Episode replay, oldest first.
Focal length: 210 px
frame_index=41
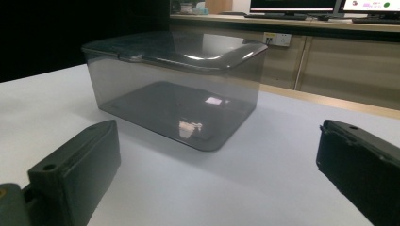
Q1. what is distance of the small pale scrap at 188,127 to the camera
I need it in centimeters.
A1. 24 centimeters

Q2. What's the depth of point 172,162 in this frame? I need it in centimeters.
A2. 23 centimeters

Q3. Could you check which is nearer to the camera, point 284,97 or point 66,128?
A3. Point 66,128

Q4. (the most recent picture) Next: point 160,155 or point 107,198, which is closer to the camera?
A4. Point 107,198

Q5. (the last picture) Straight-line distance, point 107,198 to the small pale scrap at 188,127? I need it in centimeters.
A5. 11 centimeters

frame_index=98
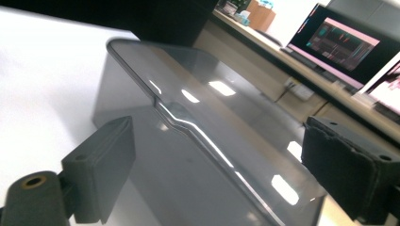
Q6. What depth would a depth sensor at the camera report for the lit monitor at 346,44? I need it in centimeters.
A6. 140 centimeters

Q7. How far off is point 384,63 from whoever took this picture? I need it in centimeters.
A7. 129 centimeters

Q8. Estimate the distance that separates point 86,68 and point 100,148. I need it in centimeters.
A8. 31 centimeters

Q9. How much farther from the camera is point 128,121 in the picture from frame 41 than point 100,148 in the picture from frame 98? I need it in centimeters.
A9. 23 centimeters

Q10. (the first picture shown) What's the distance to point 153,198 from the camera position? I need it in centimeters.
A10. 18 centimeters

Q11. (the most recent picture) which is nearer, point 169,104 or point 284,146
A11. Point 169,104

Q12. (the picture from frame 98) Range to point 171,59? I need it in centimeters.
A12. 23 centimeters

